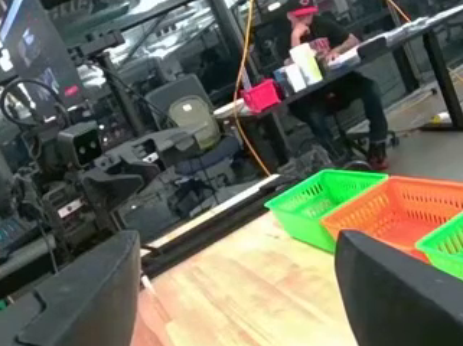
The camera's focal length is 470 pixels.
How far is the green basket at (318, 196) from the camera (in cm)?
69.4
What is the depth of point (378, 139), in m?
3.25
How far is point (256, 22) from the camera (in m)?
3.64
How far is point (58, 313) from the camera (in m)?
0.07
